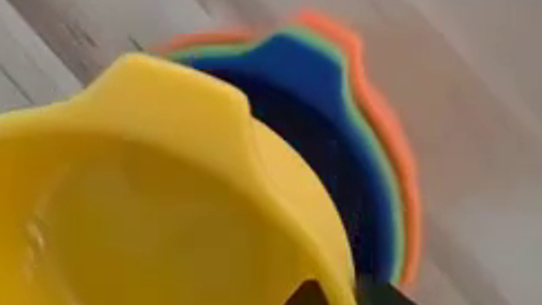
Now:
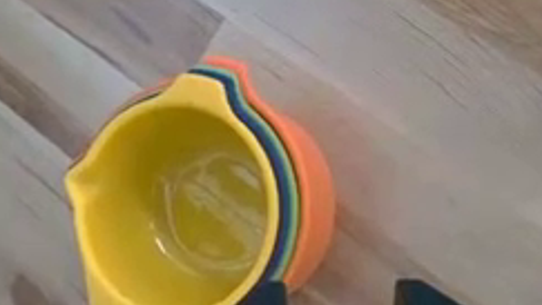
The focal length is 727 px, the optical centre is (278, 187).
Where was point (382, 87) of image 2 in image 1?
[519, 59]
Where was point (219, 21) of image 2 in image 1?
out of view
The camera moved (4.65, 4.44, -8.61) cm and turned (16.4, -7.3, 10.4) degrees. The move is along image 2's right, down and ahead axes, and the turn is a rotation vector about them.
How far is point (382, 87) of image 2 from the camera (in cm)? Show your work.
Same point in image 1: (519, 59)
Lens distortion: small
Corrected for the turn = (519, 59) rotated by (-16.4, 7.3, -10.4) degrees = (612, 215)
Shift in x = 612 - 382 = 230 px
Pixels from centre = 612 - 278 = 334 px
Depth = (focal length * move right - pixels from centre * move ahead) / shift = (727 * 4.65 - 334 * (-8.61)) / 230 = (3380.55 - (-2875.74)) / 230 = 6256.29 / 230 = 27.2 cm
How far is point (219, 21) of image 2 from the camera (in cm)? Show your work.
Same point in image 1: out of view, so can't triangulate
Depth ≈ 29.6 cm
